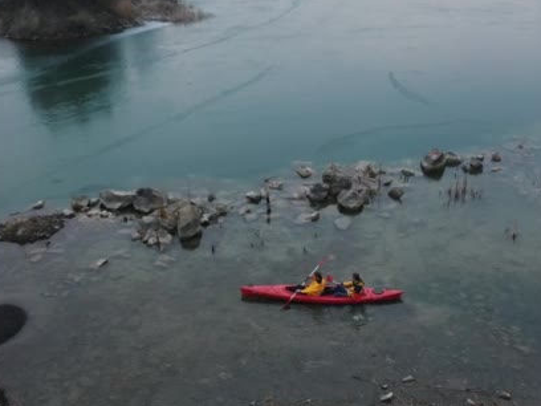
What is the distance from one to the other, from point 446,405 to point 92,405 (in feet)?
33.1

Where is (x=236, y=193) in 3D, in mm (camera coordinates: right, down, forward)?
(-1674, -492, 30494)

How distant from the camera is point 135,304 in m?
22.2

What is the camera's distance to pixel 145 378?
1859cm

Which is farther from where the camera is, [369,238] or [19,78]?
[19,78]

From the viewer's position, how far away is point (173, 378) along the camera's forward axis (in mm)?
18499

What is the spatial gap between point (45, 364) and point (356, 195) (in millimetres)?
15226

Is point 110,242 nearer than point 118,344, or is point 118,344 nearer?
point 118,344

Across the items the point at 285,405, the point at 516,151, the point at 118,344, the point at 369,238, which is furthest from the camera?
the point at 516,151

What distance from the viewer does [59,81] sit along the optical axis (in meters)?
50.8

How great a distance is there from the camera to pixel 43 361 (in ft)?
64.1

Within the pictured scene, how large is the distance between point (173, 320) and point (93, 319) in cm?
280

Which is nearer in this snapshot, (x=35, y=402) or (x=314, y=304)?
(x=35, y=402)

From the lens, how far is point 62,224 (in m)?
27.5

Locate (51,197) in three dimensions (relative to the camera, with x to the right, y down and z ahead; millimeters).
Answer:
(-11054, -292, 31294)

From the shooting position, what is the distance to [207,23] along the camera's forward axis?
70.6 metres

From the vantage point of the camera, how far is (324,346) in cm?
1949

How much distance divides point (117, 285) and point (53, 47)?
4524 centimetres

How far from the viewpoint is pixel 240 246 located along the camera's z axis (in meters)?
25.5

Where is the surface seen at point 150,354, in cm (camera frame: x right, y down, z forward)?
(-382, 486, 1957)

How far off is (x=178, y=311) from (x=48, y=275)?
5.98m

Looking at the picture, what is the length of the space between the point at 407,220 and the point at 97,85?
3201 cm

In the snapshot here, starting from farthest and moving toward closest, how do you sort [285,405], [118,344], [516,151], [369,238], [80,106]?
[80,106] → [516,151] → [369,238] → [118,344] → [285,405]
